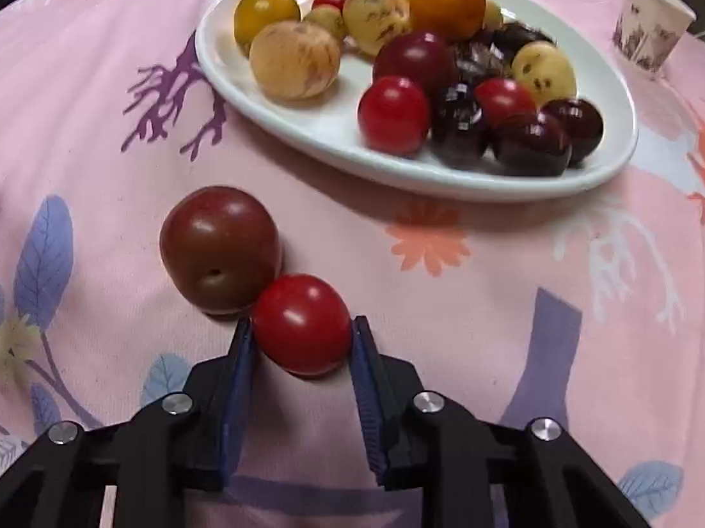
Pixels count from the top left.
Prompt: What's the straight distance from the red tomato seen at (301, 318) over to the dark cherry seen at (578, 116)?
Response: Around 14 cm.

Prompt: Tell which is farther away: the red tomato seen at (301, 318) or the dark cherry seen at (578, 116).
Response: The dark cherry, it's more distant.

Prompt: Would the red tomato seen at (301, 318) go between two walls 7.2 cm apart?
Response: yes

Prompt: Need depth of the white oval plate from the camera.
Response: Looks like 13 cm.

